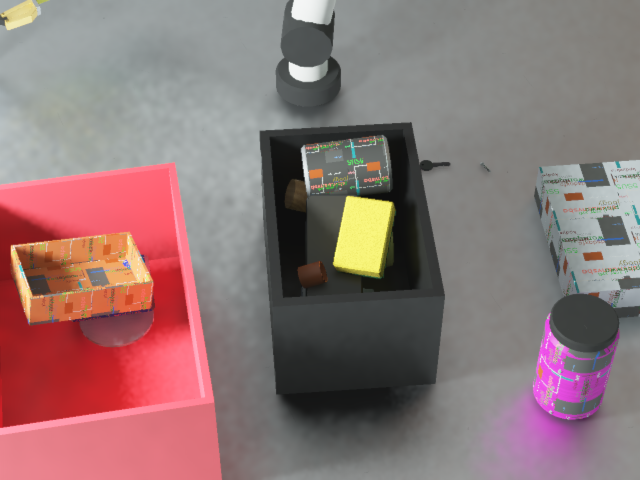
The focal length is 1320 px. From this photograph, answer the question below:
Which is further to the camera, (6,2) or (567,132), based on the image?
(6,2)

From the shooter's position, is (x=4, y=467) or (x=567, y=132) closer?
(x=4, y=467)

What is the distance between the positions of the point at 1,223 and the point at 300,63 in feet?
1.707

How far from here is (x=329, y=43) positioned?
1.919 meters

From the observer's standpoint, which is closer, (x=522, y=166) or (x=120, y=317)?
(x=120, y=317)

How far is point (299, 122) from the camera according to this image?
77.97 inches

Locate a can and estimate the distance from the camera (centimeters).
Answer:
(348, 167), 166.3 centimeters

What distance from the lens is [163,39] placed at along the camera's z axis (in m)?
2.115

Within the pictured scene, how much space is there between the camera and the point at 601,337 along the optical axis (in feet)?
4.965

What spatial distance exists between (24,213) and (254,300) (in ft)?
1.043

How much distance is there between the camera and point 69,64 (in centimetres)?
207.2

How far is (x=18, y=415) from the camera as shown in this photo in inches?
63.53

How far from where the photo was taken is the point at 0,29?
213.2cm

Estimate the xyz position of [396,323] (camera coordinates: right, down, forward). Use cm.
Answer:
(9.0, 9.9, 155.5)

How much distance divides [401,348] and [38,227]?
1.633 feet

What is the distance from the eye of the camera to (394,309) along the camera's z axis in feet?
5.039

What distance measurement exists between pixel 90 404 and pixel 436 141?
0.661 meters

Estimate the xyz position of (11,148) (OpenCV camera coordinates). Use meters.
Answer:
(-0.455, -0.135, 1.941)

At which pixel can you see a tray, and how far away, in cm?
(80, 278), 164.3 cm
